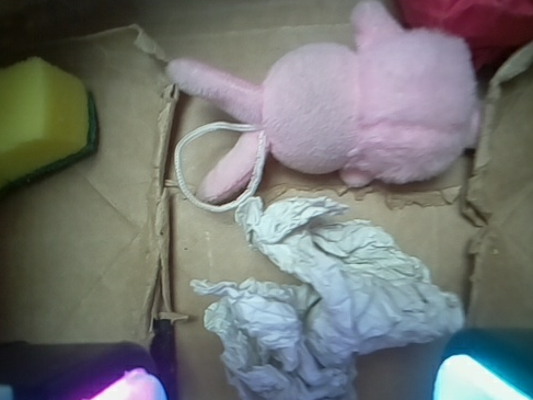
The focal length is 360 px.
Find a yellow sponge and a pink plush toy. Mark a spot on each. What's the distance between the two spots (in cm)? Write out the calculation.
Yellow sponge: pixel (12, 128), depth ≈ 10.6 cm
Pink plush toy: pixel (371, 113), depth ≈ 9.5 cm
Gap in the image plane ≈ 10.7 cm
Depth gap = 10.6 - 9.5 = 1.1 cm
Straight-line distance = sqrt(gap in the image plane^2 + depth gap^2) = sqrt(10.7^2 + 1.1^2) = 10.8 cm
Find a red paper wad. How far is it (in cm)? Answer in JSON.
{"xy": [477, 2], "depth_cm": 8.6}
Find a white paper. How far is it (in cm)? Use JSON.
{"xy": [317, 315], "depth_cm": 9.1}
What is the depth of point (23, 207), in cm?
13.4
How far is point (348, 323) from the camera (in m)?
0.09
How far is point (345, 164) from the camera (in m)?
0.11
